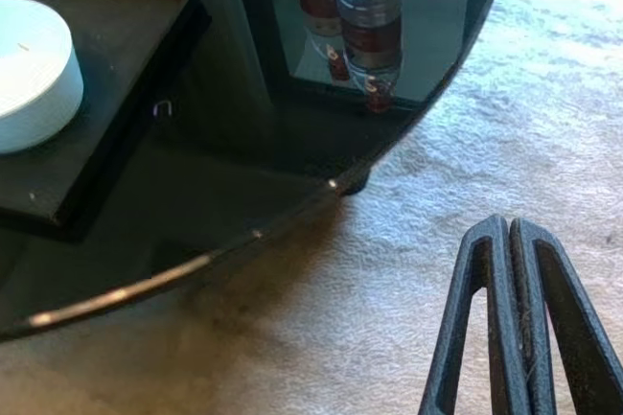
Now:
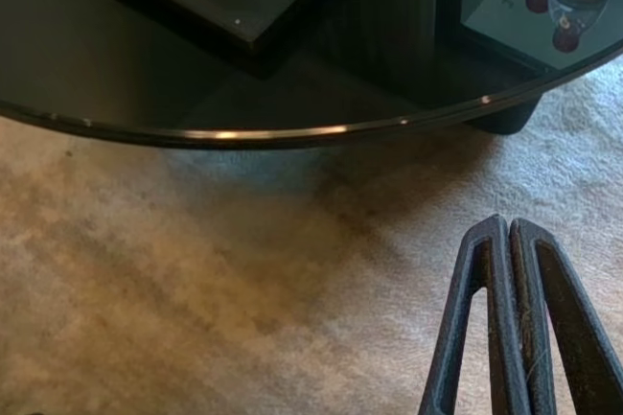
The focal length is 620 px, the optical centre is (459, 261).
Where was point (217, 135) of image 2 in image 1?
[42, 321]
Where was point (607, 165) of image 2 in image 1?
[456, 195]
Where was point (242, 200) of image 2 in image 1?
[106, 337]
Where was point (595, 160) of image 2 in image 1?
[444, 194]
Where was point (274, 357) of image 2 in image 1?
out of view
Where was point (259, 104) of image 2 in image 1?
[78, 276]
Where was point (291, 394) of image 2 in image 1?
out of view
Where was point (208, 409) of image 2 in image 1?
out of view
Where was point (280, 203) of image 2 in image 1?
[147, 328]
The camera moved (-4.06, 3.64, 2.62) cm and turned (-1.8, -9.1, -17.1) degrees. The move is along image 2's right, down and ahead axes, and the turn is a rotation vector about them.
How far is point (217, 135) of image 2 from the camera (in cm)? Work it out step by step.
Match in image 1: (42, 321)
Lens distortion: small
Without the rotation = (42, 321) rotated by (1.8, 9.1, 17.1) degrees = (174, 197)
Shift in y = 197 − 135 = 62 px
Pixels from centre = 197 − 261 = -64 px
Depth = (focal length × move down − pixels from centre × move ahead) ÷ shift = (620 × 3.64 − (-64) × 2.62) ÷ 62 = (2256.8 − (-167.68)) ÷ 62 = 2424.48 ÷ 62 = 39.1 cm
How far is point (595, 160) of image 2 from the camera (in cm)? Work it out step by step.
Match in image 1: (444, 194)
Lens distortion: small
Without the rotation = (444, 194) rotated by (1.8, 9.1, 17.1) degrees = (565, 187)
Shift in x = 565 − 595 = -30 px
Pixels from centre = 565 − 459 = 106 px
Depth = (focal length × move right − pixels from centre × move ahead) ÷ shift = (620 × (-4.06) − 106 × 2.62) ÷ (-30) = (-2517.2 − 277.72) ÷ (-30) = -2794.92 ÷ (-30) = 93.2 cm
